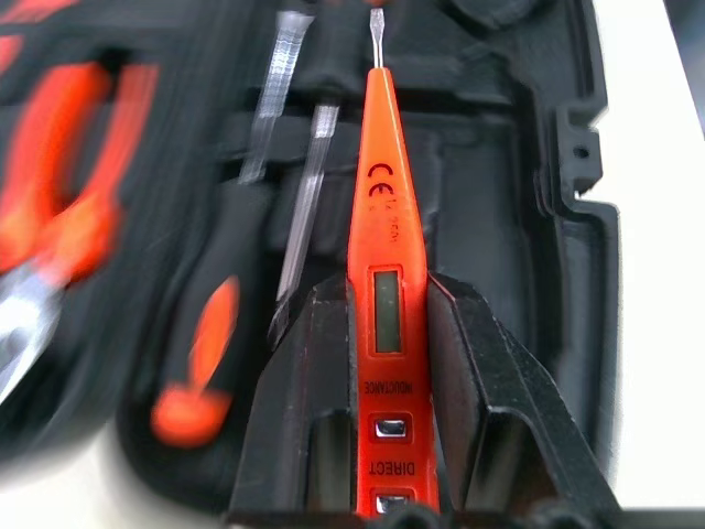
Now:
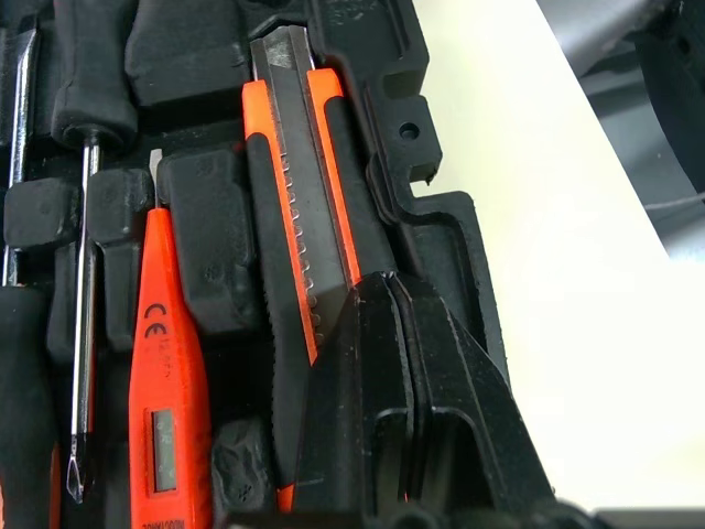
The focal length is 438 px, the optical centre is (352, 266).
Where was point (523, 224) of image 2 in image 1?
[642, 252]
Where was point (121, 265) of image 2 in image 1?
[337, 190]
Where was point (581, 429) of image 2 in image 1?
[653, 420]
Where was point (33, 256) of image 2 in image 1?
[270, 170]
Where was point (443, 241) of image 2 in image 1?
[586, 237]
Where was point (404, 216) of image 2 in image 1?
[561, 211]
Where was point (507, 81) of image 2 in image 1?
[655, 140]
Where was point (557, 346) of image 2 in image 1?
[648, 352]
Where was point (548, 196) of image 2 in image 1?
[668, 237]
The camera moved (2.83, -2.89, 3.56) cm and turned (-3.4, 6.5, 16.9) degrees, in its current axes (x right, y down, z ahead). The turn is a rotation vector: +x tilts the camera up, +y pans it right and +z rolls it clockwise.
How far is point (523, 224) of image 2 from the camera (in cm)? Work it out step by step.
In image 1: (642, 252)
Lens distortion: small
Corrected for the turn = (642, 252) rotated by (3.4, -6.5, -16.9) degrees = (559, 156)
Disparity in y = 156 − 224 = -68 px
Pixels from centre = 156 − 266 = -110 px
Depth = (focal length × move down − pixels from centre × move ahead) / disparity = (438 × (-2.89) − (-110) × 3.56) / (-68) = (-1265.82 − (-391.6)) / (-68) = -874.22 / (-68) = 12.9 cm
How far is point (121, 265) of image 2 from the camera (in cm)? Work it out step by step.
In image 1: (337, 190)
Lens distortion: small
Corrected for the turn = (337, 190) rotated by (3.4, -6.5, -16.9) degrees = (261, 177)
Disparity in x = 261 − 121 = 140 px
Pixels from centre = 261 − 352 = -91 px
Depth = (focal length × move right − pixels from centre × move ahead) / disparity = (438 × 2.83 − (-91) × 3.56) / 140 = (1239.54 − (-323.96)) / 140 = 1563.5 / 140 = 11.2 cm
